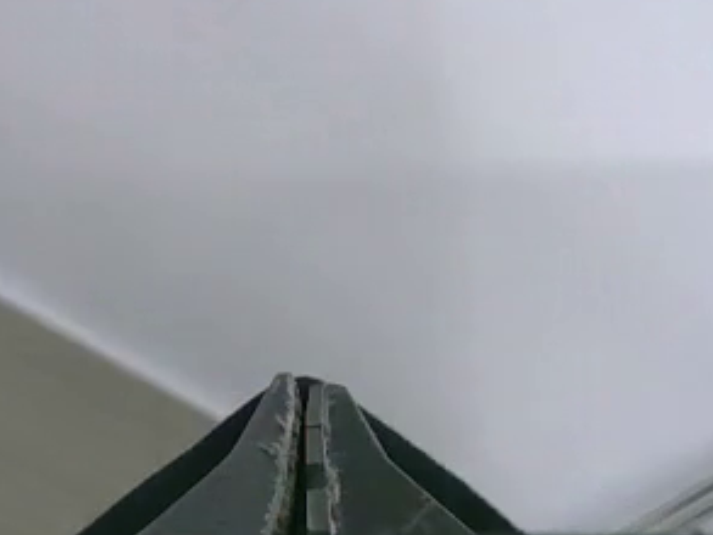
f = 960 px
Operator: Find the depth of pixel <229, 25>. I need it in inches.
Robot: I'd estimate 30.8 inches.
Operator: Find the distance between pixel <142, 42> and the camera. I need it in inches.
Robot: That's 31.1 inches.
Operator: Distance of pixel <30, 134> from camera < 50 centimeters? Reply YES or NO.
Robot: NO
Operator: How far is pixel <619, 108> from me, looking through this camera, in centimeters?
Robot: 84.1 centimeters, roughly.
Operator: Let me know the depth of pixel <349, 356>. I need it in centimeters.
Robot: Pixel <349, 356> sits about 101.3 centimeters away.
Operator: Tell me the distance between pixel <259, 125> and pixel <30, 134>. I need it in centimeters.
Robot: ~20.3 centimeters
